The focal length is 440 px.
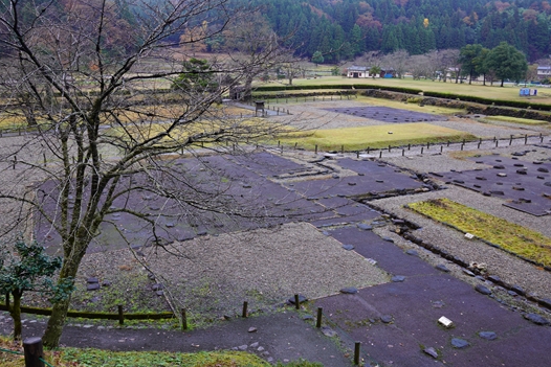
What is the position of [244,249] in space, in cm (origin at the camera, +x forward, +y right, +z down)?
(1385, -97, 207)

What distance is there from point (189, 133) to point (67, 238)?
8.70 feet

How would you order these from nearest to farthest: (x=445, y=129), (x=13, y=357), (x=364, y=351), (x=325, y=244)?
1. (x=13, y=357)
2. (x=364, y=351)
3. (x=325, y=244)
4. (x=445, y=129)

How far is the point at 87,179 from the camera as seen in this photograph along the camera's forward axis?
796cm

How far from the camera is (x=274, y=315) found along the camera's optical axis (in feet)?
33.6

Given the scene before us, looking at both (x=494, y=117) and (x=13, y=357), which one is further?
(x=494, y=117)

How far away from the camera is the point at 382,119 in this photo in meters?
42.5

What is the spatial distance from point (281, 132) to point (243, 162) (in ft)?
61.9

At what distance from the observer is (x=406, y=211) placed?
1754 cm

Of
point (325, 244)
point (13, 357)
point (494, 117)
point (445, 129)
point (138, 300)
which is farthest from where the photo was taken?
point (494, 117)

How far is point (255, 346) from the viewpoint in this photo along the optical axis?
895cm

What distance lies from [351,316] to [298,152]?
1867cm

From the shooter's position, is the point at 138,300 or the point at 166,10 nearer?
the point at 166,10

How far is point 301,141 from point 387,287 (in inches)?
793

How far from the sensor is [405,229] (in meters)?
16.0

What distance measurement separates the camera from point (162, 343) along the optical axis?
8.92 m

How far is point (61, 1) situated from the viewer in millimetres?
8427

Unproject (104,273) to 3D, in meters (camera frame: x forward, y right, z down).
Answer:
(11.97, -4.69, 2.47)

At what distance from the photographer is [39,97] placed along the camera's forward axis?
6888mm

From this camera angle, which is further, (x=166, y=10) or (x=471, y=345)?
(x=471, y=345)

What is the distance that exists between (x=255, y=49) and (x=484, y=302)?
874 cm

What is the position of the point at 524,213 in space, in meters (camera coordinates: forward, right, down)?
(17.61, 9.67, 1.19)

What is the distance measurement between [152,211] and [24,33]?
11052 mm
